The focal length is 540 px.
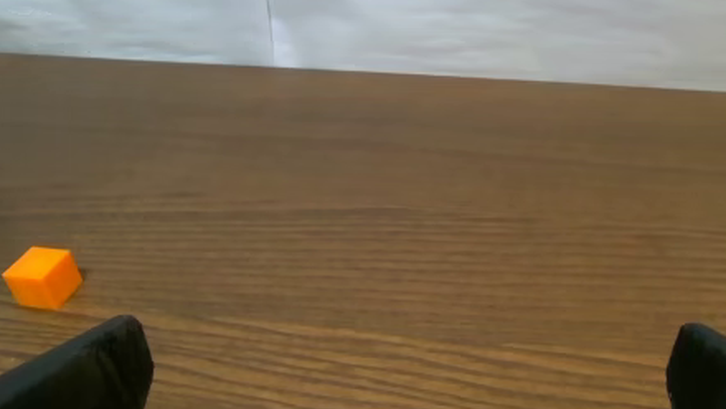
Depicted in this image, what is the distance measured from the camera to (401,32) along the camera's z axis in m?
0.61

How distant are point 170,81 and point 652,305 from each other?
0.54 meters

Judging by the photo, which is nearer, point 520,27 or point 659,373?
point 659,373

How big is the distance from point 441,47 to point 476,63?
4.5cm

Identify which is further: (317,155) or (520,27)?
(520,27)

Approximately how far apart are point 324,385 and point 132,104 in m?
0.42

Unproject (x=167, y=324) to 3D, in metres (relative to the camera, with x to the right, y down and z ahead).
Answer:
(-0.116, 0.072, 0.337)

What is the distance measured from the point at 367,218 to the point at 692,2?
42.0 cm

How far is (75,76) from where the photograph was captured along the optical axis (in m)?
0.65

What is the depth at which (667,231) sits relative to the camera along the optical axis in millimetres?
390

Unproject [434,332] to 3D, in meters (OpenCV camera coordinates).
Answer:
(0.044, 0.076, 0.322)

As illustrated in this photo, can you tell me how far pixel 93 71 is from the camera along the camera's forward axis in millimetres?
664

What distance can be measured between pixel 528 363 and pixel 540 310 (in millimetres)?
43

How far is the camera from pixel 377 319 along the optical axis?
333 millimetres

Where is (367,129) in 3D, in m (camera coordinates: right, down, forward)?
(0.005, -0.074, 0.529)

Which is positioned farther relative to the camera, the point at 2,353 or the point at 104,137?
the point at 104,137

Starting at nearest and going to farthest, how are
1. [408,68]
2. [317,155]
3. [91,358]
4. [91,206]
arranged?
[91,358] < [91,206] < [317,155] < [408,68]

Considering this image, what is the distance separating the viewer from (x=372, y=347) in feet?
1.03

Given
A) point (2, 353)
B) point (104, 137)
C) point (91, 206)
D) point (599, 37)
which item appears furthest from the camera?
point (599, 37)

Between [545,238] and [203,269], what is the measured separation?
0.795ft

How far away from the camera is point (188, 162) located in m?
0.49

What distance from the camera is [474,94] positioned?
58.6 cm

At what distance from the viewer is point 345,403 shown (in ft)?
0.94
